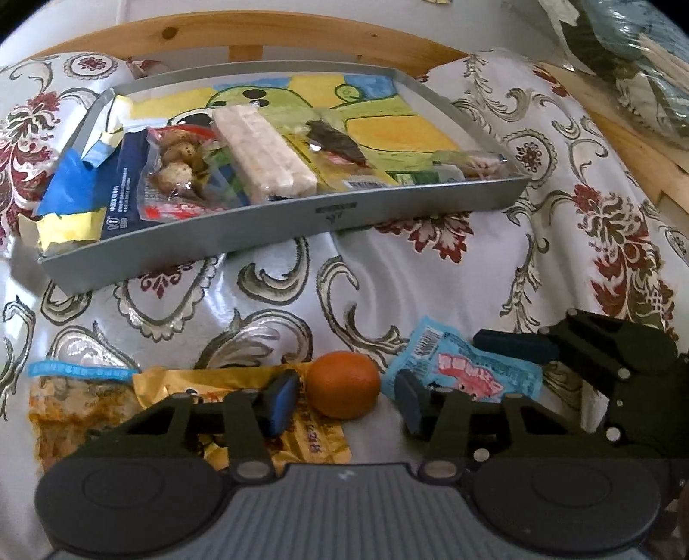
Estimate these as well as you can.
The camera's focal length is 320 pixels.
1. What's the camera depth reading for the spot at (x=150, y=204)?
15 cm
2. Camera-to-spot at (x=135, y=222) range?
14 cm
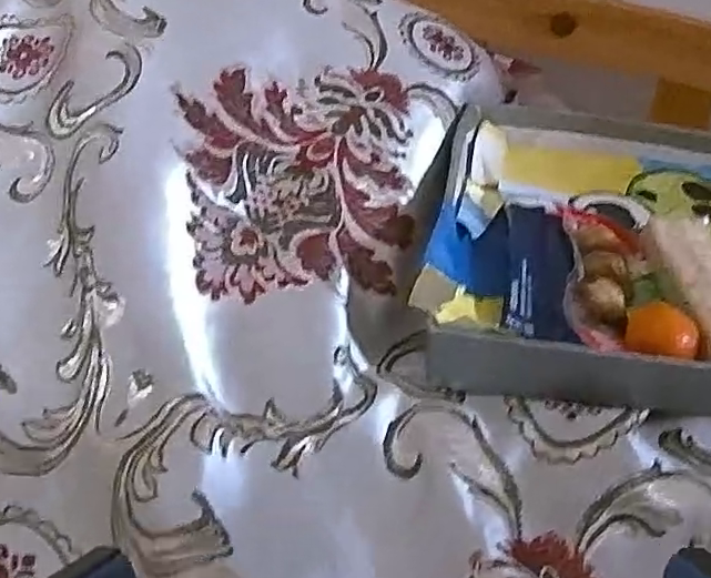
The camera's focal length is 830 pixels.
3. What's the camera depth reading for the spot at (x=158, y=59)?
44 cm
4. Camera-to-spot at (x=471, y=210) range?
47 cm
